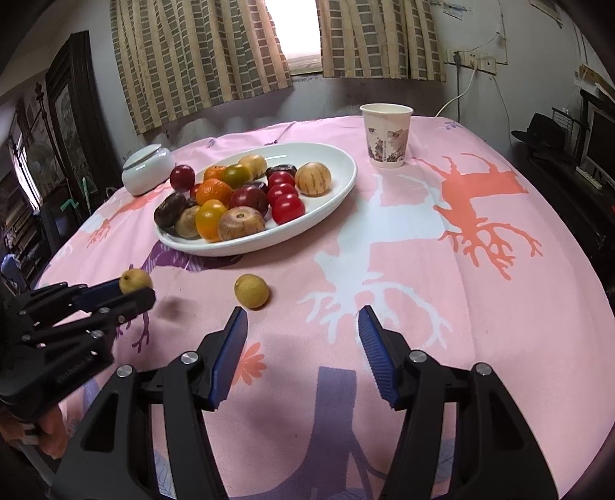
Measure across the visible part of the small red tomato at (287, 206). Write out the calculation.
Real size ~ 3.1 cm
Endpoints: (271, 214), (301, 201)
Apparent size = sqrt((301 - 271)**2 + (214 - 201)**2) = 33 px
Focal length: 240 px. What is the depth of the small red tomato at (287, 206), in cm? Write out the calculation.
Depth = focal length * real size / apparent size = 240 * 3.1 / 33 = 22.5 cm
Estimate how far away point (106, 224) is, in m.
0.361
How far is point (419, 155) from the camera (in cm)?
31.6
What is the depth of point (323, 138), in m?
0.420
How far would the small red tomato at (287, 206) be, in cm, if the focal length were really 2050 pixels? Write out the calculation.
Depth = focal length * real size / apparent size = 2050 * 3.1 / 33 = 192.6 cm
